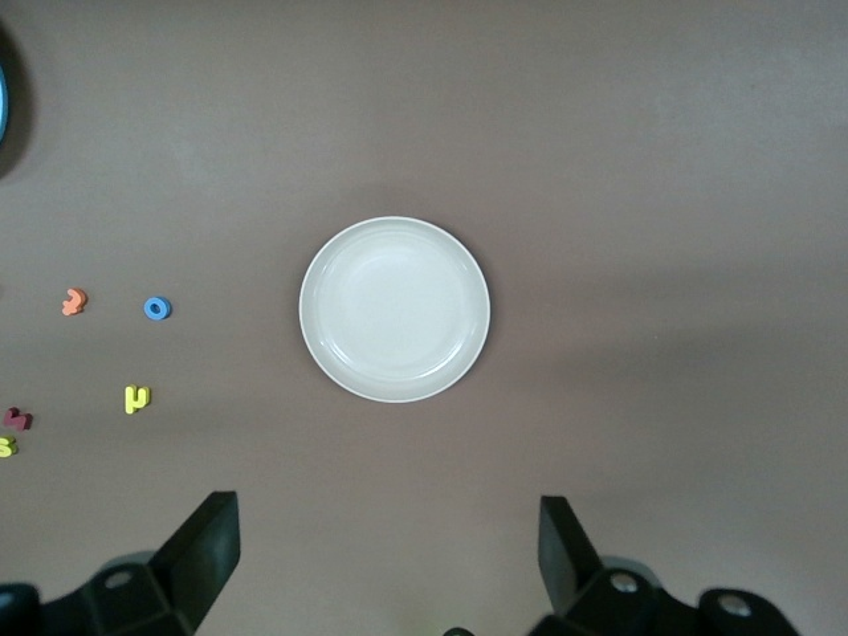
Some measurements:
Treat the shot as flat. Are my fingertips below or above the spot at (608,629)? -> Above
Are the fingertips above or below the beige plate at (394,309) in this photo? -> Below
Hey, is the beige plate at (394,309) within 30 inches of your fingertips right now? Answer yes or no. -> Yes
